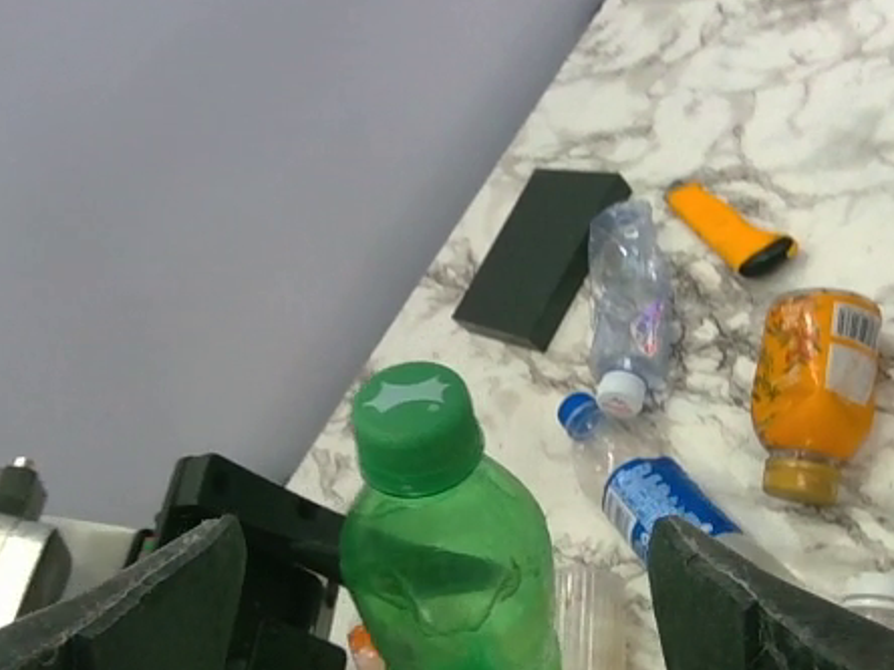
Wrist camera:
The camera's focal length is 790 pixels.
### Estimate how far the orange bottle at (x=818, y=363) sits to the left or right of the gripper tips. Report lengths in m.
right 0.194 meters

### What's the approach distance from the fingertips to the orange bottle at (x=818, y=363)? Report lengths in m.
0.221 meters

